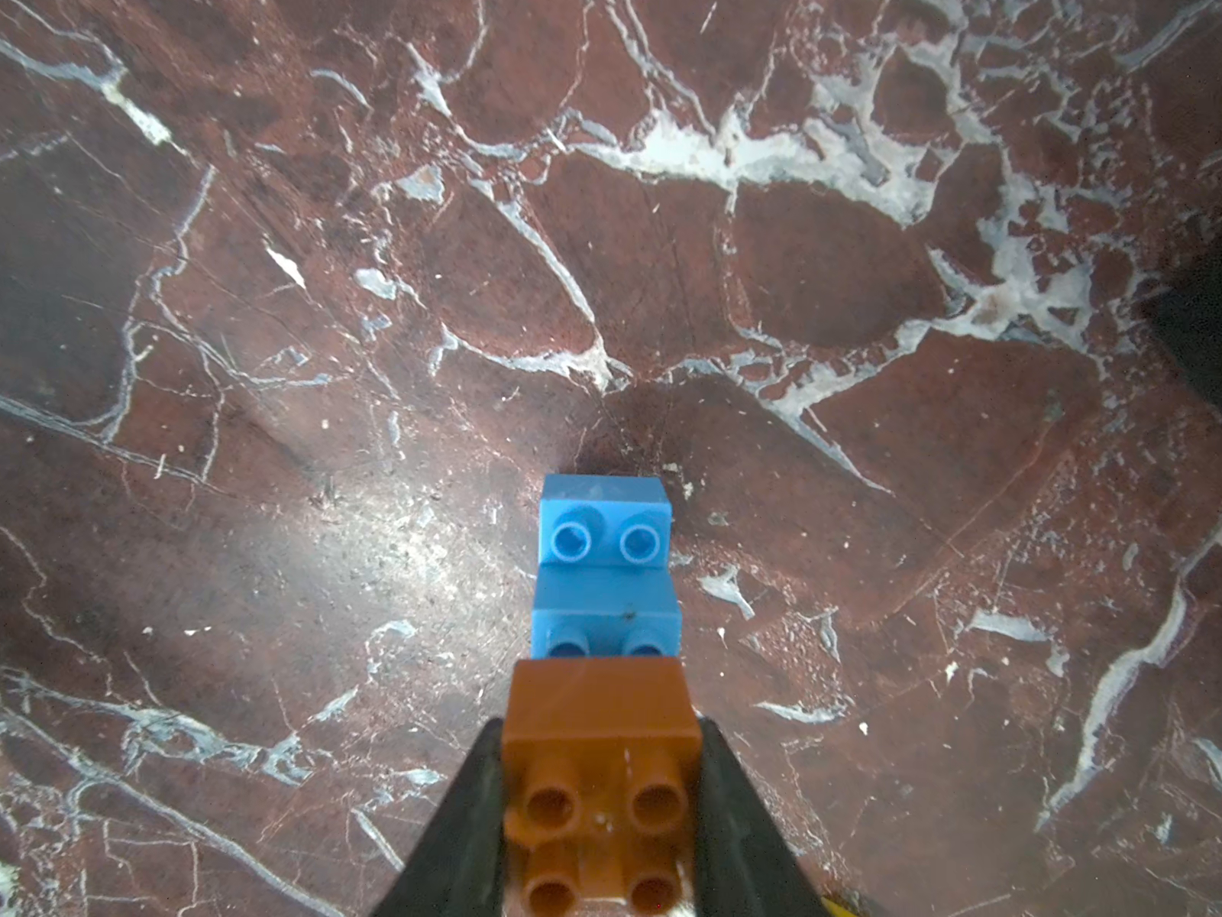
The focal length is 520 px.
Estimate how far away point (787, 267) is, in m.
0.166
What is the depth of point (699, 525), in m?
0.187
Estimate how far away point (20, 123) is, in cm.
14.9
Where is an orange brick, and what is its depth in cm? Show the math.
Pixel: (601, 730)
Edges: (506, 789), (697, 784)
Size in the image = √((697 − 506)² + (789 − 784)²) = 191 px
Real size ≈ 3.0 cm
Depth = focal length × real size ÷ size in the image = 520 × 3.0 ÷ 191 = 8.2 cm
